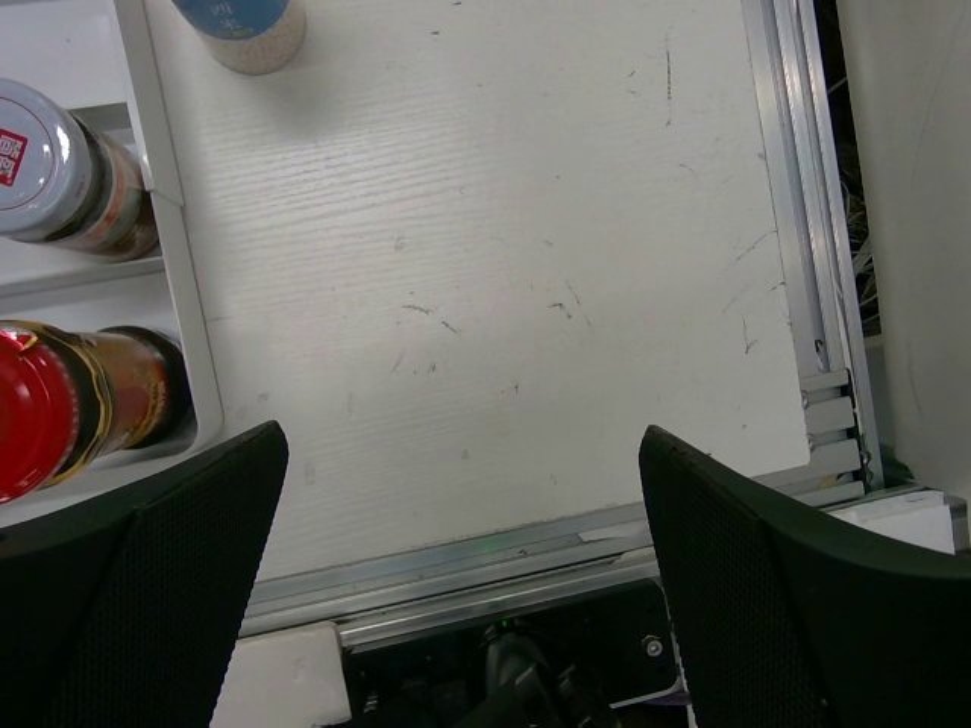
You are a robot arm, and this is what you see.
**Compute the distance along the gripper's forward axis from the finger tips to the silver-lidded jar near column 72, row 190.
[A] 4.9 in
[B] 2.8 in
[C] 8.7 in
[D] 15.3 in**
A

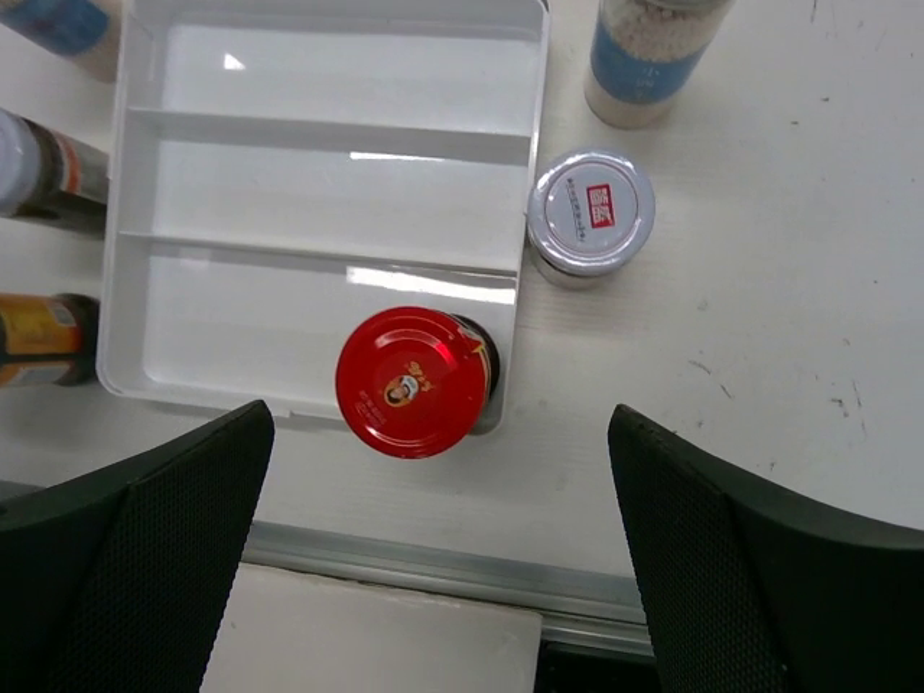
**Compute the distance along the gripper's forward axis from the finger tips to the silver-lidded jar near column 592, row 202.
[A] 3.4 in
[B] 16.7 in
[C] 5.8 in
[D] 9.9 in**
C

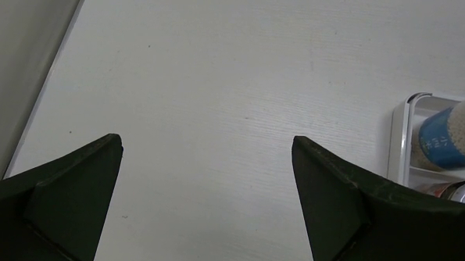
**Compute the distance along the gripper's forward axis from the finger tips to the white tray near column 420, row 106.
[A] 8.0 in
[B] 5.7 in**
B

